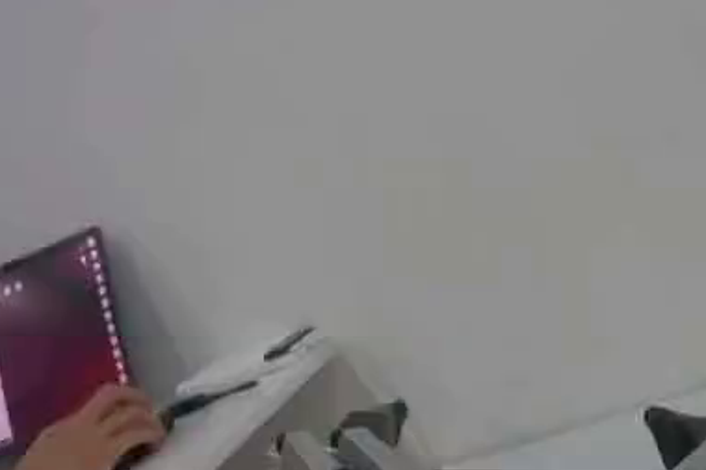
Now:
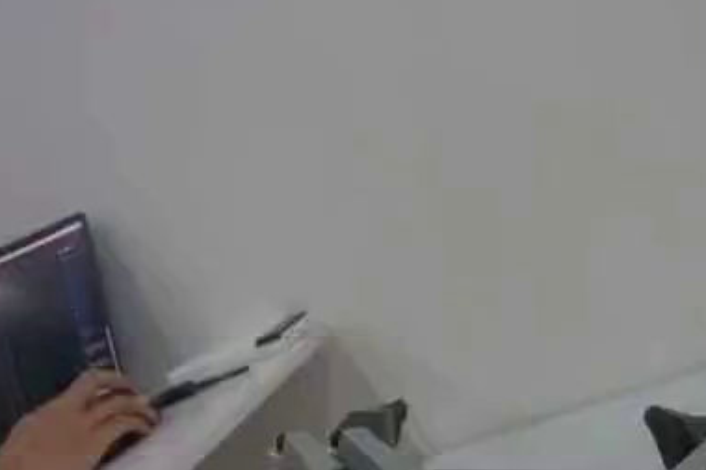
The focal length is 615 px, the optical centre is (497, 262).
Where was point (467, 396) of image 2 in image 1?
[469, 412]
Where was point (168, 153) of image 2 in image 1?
[181, 169]
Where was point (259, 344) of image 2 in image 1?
[267, 358]
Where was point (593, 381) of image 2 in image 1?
[594, 400]
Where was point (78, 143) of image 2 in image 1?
[94, 159]
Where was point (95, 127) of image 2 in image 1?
[111, 143]
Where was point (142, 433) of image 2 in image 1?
[152, 446]
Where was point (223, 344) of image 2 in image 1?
[233, 357]
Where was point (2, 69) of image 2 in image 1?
[23, 86]
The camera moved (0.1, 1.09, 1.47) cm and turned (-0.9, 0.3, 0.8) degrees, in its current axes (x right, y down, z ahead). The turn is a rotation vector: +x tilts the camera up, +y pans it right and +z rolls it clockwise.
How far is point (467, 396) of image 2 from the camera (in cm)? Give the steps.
In image 1: (469, 412)
Lens distortion: small
With the camera's turn undone = (469, 412) rotated by (0.9, -0.3, -0.8) degrees = (468, 402)
Shift in y = 402 - 396 = 6 px, too small to triangulate
Depth ≈ 76.4 cm
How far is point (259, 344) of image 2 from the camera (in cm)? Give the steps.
In image 1: (267, 358)
Lens distortion: small
With the camera's turn undone = (267, 358) rotated by (0.9, -0.3, -0.8) degrees = (265, 352)
Shift in y = 352 - 344 = 8 px, too small to triangulate
Depth ≈ 70.5 cm
